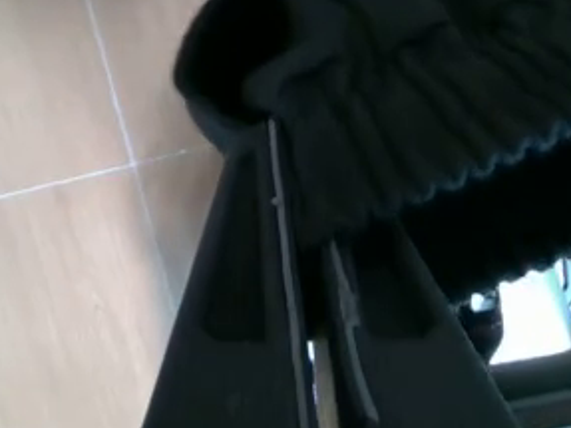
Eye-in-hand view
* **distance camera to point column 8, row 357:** 1.31 m
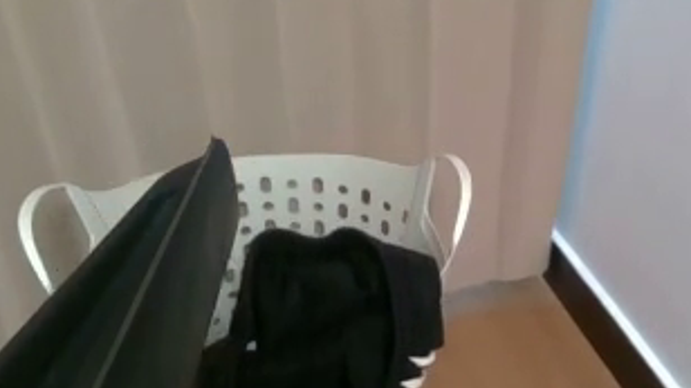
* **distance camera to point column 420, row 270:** 0.68 m
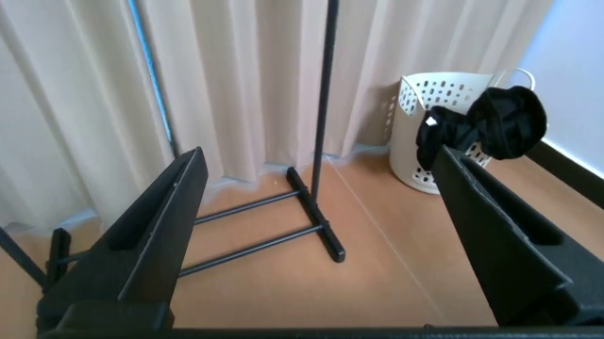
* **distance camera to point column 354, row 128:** 1.18 m
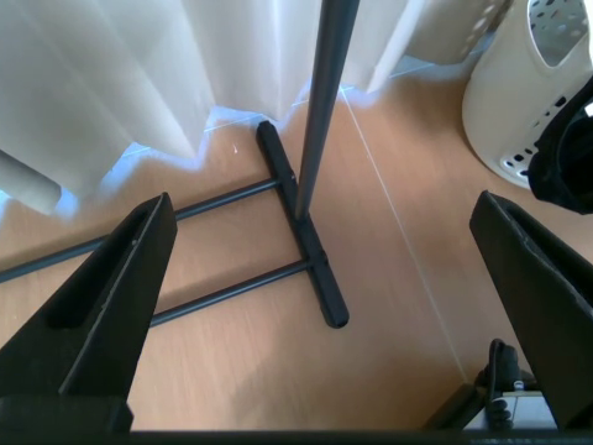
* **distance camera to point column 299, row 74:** 0.70 m
